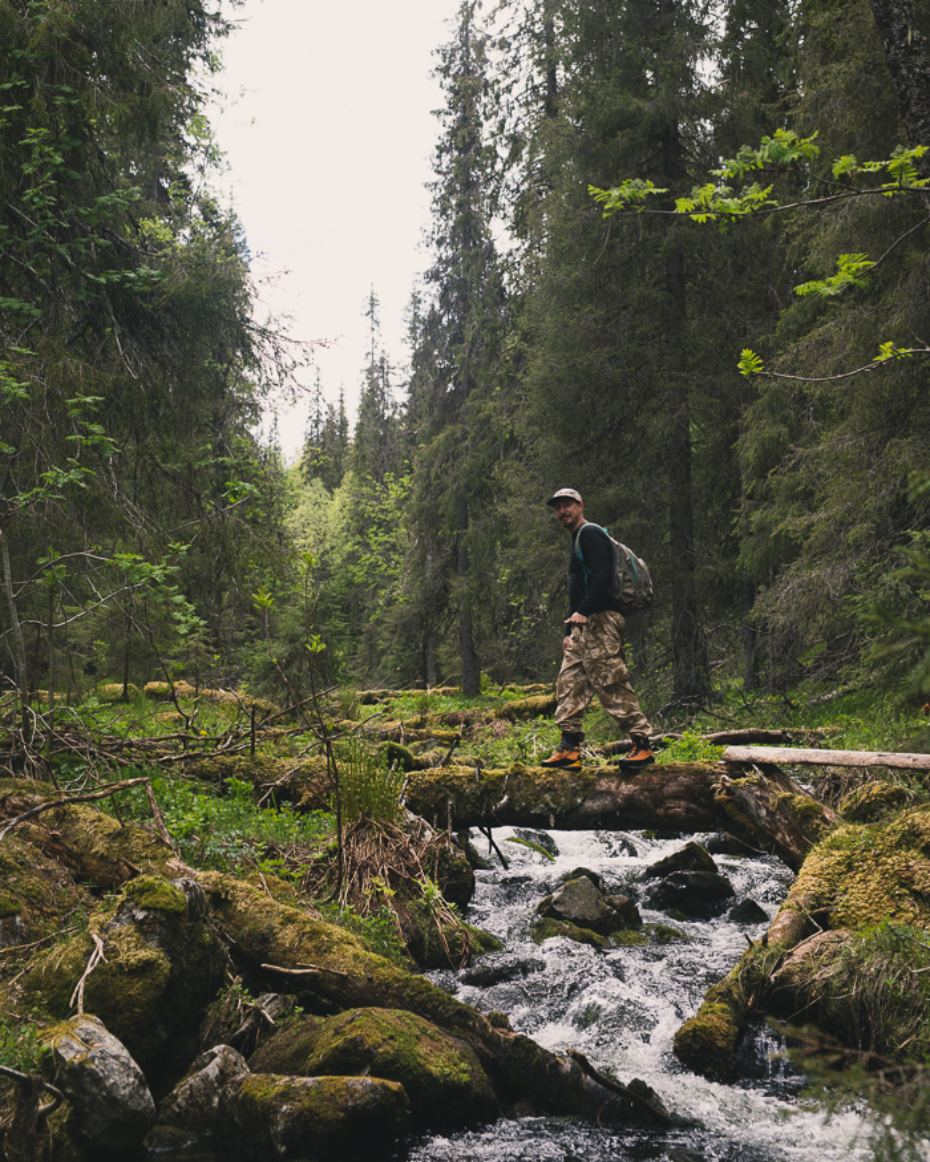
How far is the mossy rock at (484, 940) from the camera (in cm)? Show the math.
Opposite edges: (464, 928), (504, 946)
Real size: about 34.4 cm
Apparent size = sqrt((504 - 464)^2 + (946 - 928)^2) = 44 px
Focal length: about 800 px
Distance = focal length * real size / apparent size = 800 * 34.4 / 44 = 625.5 cm
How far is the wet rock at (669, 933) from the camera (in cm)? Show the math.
Opposite edges: (643, 929), (688, 940)
Real size: about 37.9 cm
Apparent size = sqrt((688 - 643)^2 + (940 - 929)^2) = 46 px
Distance = focal length * real size / apparent size = 800 * 37.9 / 46 = 659.1 cm
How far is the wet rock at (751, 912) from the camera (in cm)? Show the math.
Opposite edges: (728, 915), (768, 915)
Real size: about 33.8 cm
Apparent size = 768 - 728 = 40 px
Distance = focal length * real size / apparent size = 800 * 33.8 / 40 = 676.0 cm
